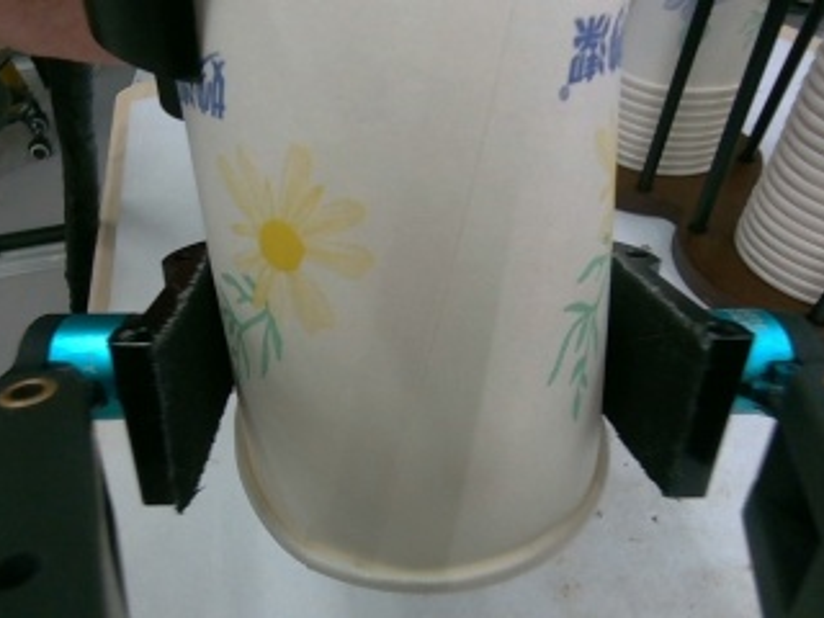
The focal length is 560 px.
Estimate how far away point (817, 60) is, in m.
0.196
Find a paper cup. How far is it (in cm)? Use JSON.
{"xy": [402, 130], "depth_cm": 6.5}
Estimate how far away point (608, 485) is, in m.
0.186
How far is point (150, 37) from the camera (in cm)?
7.1
